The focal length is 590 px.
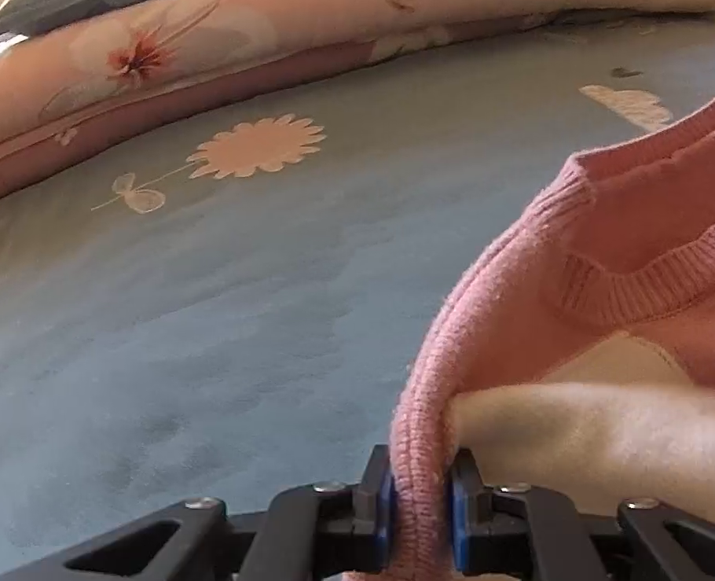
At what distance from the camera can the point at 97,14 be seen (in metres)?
0.656

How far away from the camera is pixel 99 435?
0.318m

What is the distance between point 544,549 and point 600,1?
0.874 meters

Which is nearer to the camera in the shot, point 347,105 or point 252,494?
point 252,494

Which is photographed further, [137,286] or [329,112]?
[329,112]

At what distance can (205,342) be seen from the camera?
0.366 meters

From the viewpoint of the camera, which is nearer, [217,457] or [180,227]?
[217,457]

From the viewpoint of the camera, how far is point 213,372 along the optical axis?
34.3 cm

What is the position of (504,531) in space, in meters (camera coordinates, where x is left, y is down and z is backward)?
(-0.024, 0.040, -0.089)

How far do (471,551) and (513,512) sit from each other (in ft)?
0.035

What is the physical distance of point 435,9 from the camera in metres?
0.690

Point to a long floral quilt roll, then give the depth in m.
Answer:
(274, 20), 0.647 m

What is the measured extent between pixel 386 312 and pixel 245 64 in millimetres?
464

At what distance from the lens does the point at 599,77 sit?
0.594 m

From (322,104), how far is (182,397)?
41.9cm

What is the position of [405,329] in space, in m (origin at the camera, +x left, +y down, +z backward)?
(-0.028, 0.023, -0.343)

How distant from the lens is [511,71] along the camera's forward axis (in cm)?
63.9

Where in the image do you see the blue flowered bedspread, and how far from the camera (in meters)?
(156,296), 0.416 meters

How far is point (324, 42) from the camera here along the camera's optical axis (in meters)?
0.690
